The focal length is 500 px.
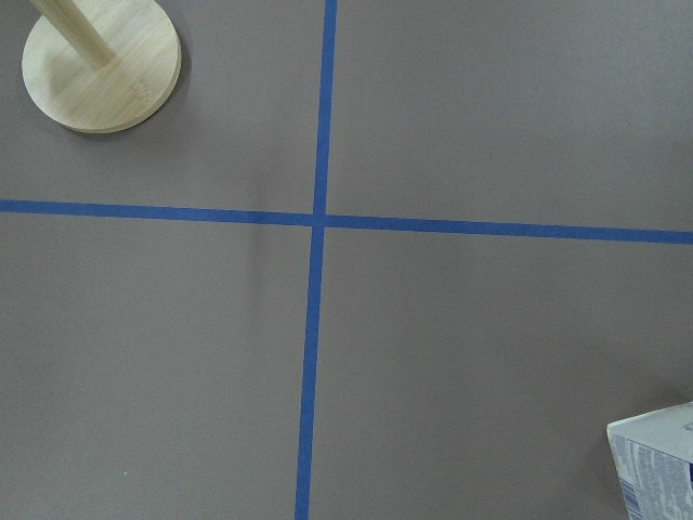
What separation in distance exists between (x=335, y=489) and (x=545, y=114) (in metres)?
0.337

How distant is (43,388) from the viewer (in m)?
0.380

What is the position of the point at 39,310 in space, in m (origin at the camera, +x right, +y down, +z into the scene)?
(-0.238, 0.037, 0.389)

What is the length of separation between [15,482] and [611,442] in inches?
17.33

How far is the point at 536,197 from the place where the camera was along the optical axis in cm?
40.1

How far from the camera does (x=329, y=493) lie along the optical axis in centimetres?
36.9

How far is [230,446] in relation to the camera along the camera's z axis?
373 millimetres

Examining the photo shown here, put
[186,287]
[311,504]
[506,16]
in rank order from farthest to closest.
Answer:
[506,16] → [186,287] → [311,504]

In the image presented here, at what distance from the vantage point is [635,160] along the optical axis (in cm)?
40.5

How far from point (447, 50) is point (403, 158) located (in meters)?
0.102

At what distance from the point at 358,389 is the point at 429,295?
0.294ft

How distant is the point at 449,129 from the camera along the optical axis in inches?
16.12

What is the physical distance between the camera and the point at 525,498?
368 millimetres

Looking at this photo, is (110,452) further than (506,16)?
No

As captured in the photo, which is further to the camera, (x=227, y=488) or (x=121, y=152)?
(x=121, y=152)

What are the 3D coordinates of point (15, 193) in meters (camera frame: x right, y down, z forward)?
(-0.266, -0.056, 0.403)

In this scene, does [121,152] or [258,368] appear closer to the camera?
[258,368]

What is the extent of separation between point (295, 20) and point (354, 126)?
0.107 meters

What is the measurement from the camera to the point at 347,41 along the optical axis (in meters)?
0.421

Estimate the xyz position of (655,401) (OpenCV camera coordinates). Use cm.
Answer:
(23.2, 10.4, 37.8)

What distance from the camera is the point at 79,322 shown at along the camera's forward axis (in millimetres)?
387

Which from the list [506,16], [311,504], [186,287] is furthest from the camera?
[506,16]

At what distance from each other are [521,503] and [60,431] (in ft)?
1.134
